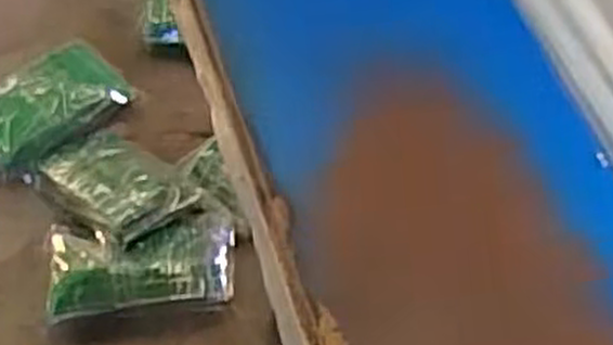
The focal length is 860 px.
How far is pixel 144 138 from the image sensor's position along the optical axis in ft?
4.870

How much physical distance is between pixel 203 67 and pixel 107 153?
0.761 meters

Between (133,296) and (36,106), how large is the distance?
0.415m

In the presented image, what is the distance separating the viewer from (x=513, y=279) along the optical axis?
1.718 ft

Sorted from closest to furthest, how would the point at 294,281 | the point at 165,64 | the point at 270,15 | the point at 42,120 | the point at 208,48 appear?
the point at 294,281 < the point at 208,48 < the point at 270,15 < the point at 42,120 < the point at 165,64

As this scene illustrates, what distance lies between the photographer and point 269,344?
4.102 feet

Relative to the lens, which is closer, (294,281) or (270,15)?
(294,281)

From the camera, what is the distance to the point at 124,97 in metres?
1.466

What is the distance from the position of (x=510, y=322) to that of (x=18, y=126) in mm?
1100

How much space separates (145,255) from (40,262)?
0.516ft

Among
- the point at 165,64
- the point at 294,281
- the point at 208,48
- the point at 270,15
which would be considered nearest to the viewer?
the point at 294,281

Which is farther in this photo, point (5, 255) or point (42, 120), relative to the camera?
point (42, 120)

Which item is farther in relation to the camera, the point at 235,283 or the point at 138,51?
the point at 138,51

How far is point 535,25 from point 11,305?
0.905 metres

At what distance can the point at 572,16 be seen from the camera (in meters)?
0.638

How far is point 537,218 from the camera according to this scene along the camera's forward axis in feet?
1.782

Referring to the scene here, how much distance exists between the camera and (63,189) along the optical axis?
133.3 centimetres

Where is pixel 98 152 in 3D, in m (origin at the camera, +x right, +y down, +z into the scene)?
(-0.328, -0.031, 1.353)

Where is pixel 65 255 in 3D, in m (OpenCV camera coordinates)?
(-0.357, 0.123, 1.268)

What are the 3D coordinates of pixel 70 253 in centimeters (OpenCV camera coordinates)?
(-34.9, 12.0, 126.7)

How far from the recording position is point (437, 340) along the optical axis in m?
0.506

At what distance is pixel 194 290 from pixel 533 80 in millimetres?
729

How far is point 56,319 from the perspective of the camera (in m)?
1.216
